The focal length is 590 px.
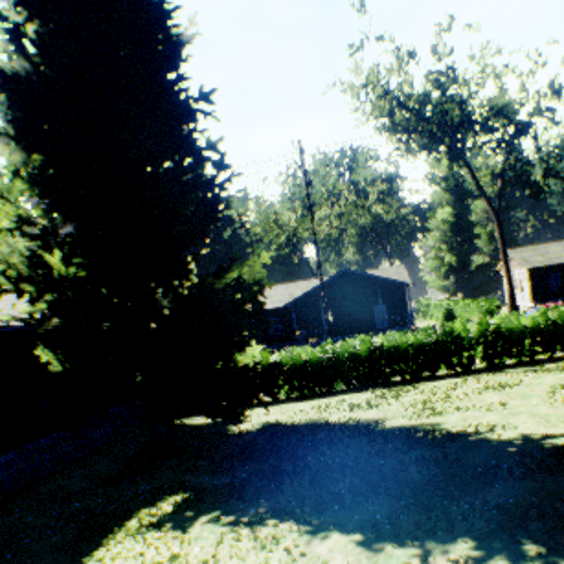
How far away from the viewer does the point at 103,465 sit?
1811 centimetres

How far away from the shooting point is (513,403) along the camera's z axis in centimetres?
1660

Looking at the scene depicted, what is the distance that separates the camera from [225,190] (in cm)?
1893

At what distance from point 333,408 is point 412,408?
357 centimetres

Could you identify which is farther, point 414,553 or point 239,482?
point 239,482

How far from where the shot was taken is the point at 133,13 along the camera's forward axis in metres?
17.0

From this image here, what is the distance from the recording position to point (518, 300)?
198 ft

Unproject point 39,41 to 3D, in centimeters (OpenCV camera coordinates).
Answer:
(-616, -603, 1736)

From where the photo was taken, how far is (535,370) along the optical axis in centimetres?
2170

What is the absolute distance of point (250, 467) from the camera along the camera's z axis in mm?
14579

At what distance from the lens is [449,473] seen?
11052mm

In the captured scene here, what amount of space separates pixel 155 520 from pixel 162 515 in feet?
0.98

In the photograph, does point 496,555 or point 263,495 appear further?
point 263,495

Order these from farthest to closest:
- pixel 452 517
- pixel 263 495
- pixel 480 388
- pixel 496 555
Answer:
pixel 480 388 → pixel 263 495 → pixel 452 517 → pixel 496 555

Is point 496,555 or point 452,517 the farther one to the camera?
point 452,517

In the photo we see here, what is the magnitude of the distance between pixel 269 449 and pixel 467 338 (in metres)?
12.2

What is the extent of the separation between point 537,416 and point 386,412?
17.5 feet

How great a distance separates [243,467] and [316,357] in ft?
36.3

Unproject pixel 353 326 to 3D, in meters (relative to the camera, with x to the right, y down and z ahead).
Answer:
(6.92, 4.49, 54.95)

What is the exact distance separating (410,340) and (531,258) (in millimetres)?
37983

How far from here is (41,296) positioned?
1618 centimetres

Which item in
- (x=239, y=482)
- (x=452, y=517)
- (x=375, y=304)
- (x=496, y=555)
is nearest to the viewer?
(x=496, y=555)

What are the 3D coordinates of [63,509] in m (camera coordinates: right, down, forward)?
(-5.08, 5.44, 13.79)
